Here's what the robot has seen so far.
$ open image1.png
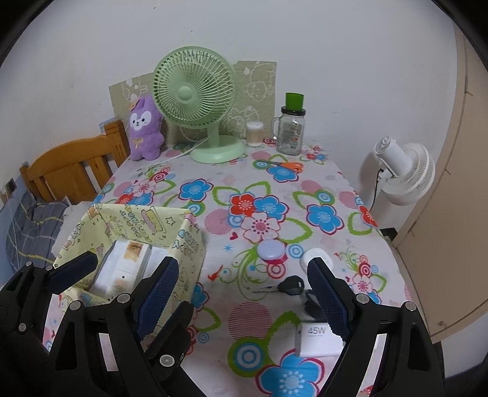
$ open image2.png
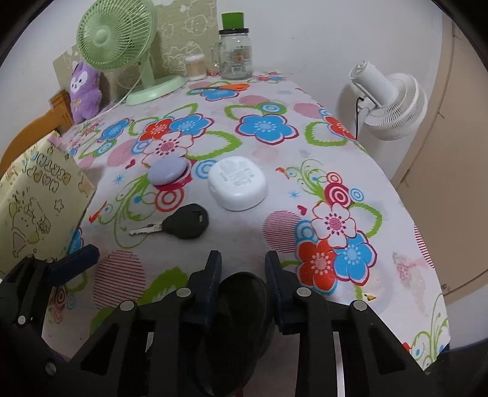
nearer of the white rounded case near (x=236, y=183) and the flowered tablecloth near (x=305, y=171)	The white rounded case.
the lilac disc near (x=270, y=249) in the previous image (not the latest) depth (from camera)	29.2 centimeters.
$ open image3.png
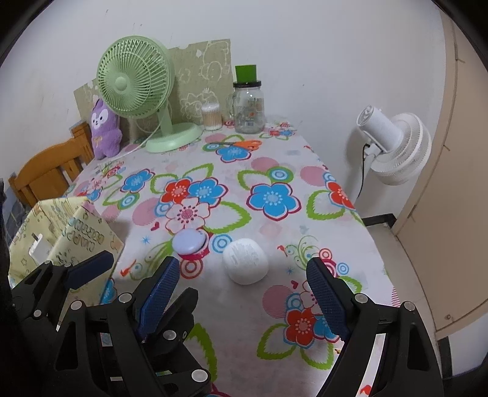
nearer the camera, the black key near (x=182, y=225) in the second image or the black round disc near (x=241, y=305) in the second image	The black round disc.
